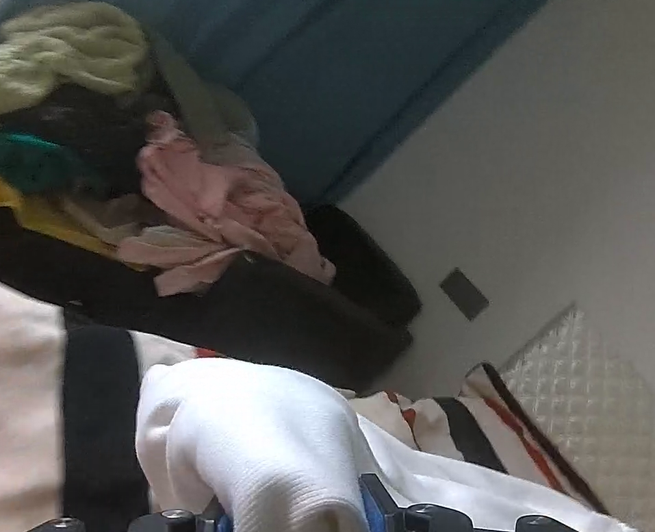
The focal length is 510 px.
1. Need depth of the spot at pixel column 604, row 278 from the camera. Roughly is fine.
4ft.
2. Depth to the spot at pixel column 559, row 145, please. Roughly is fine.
5ft.
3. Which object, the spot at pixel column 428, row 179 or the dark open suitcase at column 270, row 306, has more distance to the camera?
The spot at pixel column 428, row 179.
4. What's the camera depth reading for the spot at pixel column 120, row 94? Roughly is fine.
4ft.
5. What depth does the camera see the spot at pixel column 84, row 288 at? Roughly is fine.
3ft.
